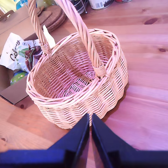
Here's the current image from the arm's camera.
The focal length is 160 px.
How far is the basket near (x=113, y=67) from where the picture was taken (inches)? About 11.2 inches.
What's the range from the camera to the surface at (x=20, y=81) (inches)? About 16.8 inches.
What's the distance from my viewpoint to the surface at (x=42, y=123) (inches)? About 16.0 inches.
Is the gap between the camera and the surface at (x=100, y=102) smaller than 30 inches? (yes/no) Yes.
Is it the surface at (x=114, y=139) or the surface at (x=12, y=86) that's farther from the camera? The surface at (x=12, y=86).
Say the depth of the surface at (x=150, y=117). I need it in inches. About 12.4 inches.
Estimate how far the basket near (x=113, y=67) lies from the surface at (x=20, y=81) in the physical scene. I need it in inches. About 10.4 inches.
Find the real distance, not the image one, between the surface at (x=12, y=86) and the surface at (x=100, y=102). I need it in inches. About 10.0 inches.
